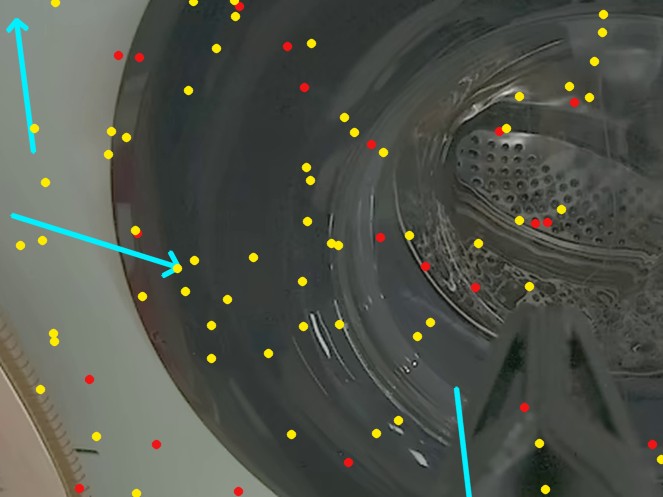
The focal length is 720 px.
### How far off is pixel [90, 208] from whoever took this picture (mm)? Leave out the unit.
426

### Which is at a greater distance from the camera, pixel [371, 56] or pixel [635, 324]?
pixel [635, 324]

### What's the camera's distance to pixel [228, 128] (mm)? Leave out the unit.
353

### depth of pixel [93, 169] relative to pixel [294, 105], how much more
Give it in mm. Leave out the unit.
67

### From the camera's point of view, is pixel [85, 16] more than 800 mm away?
no

